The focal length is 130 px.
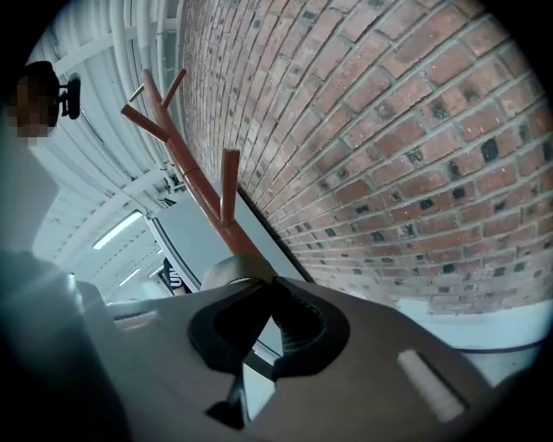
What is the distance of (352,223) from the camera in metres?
0.403

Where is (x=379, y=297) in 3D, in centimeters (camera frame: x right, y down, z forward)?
(50.5, 39.8, 47.8)

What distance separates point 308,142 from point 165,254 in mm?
798

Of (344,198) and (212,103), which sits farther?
(212,103)

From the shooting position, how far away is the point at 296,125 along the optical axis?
34.0 cm

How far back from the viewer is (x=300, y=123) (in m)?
0.327

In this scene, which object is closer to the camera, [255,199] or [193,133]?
[255,199]

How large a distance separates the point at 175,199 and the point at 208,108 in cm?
245.2

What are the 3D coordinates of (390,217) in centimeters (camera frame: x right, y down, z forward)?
(31.2, 0.1, 29.3)

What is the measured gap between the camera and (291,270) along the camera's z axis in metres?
0.813

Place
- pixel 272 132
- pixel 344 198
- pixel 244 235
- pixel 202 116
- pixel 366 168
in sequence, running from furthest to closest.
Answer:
pixel 202 116 > pixel 272 132 > pixel 344 198 > pixel 366 168 > pixel 244 235

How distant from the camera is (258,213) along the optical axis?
91.2 cm

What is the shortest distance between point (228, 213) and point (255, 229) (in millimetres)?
643

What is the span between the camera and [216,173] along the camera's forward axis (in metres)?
1.084

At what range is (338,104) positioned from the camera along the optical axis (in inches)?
9.06

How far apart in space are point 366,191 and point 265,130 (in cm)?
40.1

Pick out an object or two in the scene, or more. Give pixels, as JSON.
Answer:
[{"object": "strap", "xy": [225, 269]}]

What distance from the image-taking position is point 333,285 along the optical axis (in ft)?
2.441
